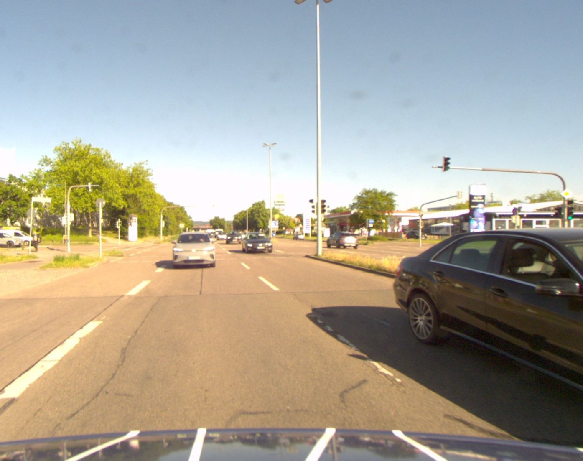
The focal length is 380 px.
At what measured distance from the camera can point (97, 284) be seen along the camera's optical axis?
37.9ft

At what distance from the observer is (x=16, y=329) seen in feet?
19.3

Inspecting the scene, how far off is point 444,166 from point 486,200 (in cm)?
3871

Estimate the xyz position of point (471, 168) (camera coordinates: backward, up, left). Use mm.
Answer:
(-26090, 3672, -10110)

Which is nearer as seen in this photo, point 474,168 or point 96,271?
point 96,271

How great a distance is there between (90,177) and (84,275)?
43.1m

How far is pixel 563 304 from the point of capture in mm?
4047

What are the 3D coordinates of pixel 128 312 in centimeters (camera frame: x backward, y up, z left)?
(-734, -172, 344)

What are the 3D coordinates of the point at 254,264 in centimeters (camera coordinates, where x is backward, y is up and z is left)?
(-1834, -164, 199)

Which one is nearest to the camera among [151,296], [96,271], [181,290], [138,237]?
[151,296]

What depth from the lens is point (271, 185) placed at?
187 feet

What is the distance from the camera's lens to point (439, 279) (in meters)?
5.41

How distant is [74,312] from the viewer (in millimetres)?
7387

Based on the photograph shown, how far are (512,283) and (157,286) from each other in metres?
9.17

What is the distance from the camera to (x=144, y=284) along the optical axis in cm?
1166

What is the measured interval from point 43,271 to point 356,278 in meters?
12.6

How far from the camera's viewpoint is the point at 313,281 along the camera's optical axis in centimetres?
1253

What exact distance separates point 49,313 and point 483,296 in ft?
25.3

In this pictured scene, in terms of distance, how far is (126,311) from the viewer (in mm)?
7466

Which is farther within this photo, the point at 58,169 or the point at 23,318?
the point at 58,169

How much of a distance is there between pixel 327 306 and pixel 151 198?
204 ft

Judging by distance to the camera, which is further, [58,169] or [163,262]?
[58,169]

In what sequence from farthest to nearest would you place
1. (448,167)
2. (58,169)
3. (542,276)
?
(58,169) → (448,167) → (542,276)
